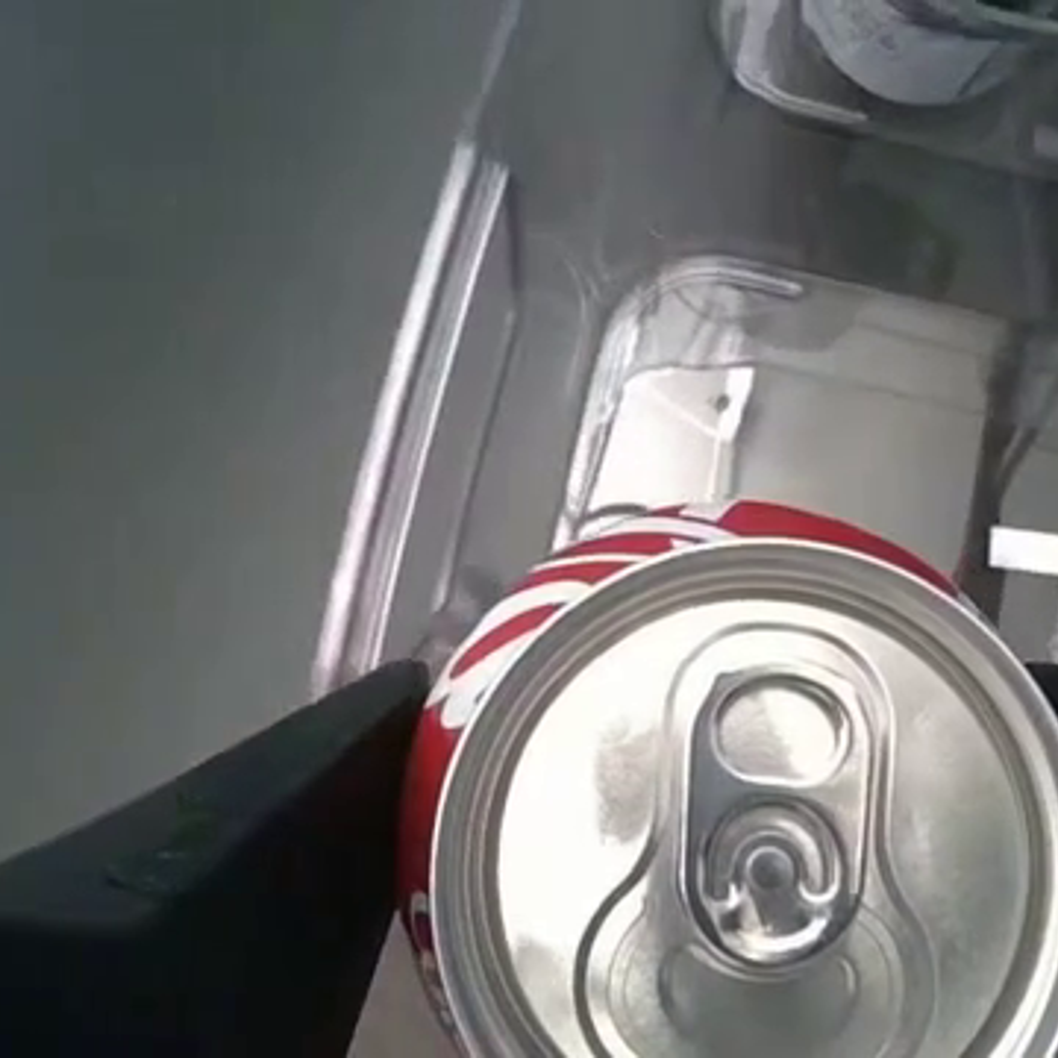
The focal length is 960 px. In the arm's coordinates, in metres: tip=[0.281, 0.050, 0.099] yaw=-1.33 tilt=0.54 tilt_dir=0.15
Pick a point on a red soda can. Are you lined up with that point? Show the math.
Red soda can: at (753, 809)
Where the gripper would land: (743, 704)
Offset right in the picture ≈ -0.004 m
Offset up in the picture ≈ -0.009 m
Picture right, in the arm's axes = (cos(yaw), sin(yaw)) = (cos(-1.33), sin(-1.33)) = (0.238, -0.971)
Picture up, in the arm's axes = (-sin(yaw), cos(yaw)) = (0.971, 0.238)
Move = offset right * picture right + offset up * picture up = -0.004 * (0.238, -0.971) + (-0.009) * (0.971, 0.238) = (-0.010, 0.002) m
Target = tip + move = (0.281, 0.050) + (-0.010, 0.002) = (0.271, 0.052) m
Distance to move = sqrt((-0.010)^2 + 0.002^2) = 0.010 m
Lined up (within 0.02 m)? 0.010 < 0.02, so yes
